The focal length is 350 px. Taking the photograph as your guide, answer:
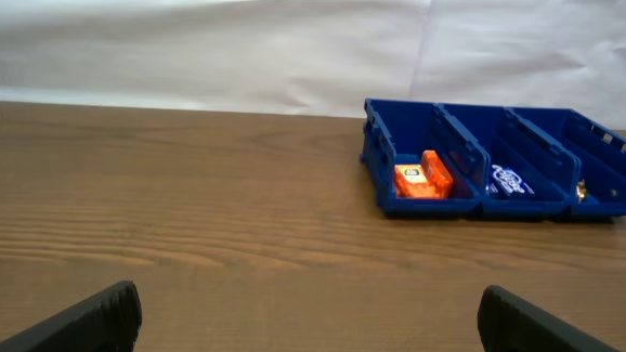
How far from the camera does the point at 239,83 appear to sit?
22.25 inches

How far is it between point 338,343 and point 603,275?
0.276m

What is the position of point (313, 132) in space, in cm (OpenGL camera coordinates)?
(0.0, 6.9, -55.7)

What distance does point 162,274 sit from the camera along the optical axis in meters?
0.296

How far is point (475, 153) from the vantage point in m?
0.369

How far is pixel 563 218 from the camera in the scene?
0.414m

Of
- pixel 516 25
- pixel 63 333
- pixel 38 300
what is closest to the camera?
pixel 63 333

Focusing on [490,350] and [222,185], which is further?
[222,185]

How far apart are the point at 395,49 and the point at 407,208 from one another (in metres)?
0.289

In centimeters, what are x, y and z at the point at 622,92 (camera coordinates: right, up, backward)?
(52.4, 14.1, -60.7)

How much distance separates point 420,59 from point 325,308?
429 millimetres

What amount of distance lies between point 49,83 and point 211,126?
278 millimetres

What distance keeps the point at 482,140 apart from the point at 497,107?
4.8cm

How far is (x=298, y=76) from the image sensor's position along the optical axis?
1.845 ft

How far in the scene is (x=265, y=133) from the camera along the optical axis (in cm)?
54.0

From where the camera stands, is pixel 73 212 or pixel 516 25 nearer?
pixel 73 212

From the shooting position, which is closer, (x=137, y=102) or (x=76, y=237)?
(x=76, y=237)

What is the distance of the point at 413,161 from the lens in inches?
19.36

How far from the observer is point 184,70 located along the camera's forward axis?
0.549 metres

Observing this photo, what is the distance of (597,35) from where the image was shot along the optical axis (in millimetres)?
553

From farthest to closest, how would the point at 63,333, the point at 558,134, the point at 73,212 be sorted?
1. the point at 558,134
2. the point at 73,212
3. the point at 63,333

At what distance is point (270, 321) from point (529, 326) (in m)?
0.225

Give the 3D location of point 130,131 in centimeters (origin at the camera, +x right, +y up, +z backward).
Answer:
(-27.1, 6.6, -51.1)
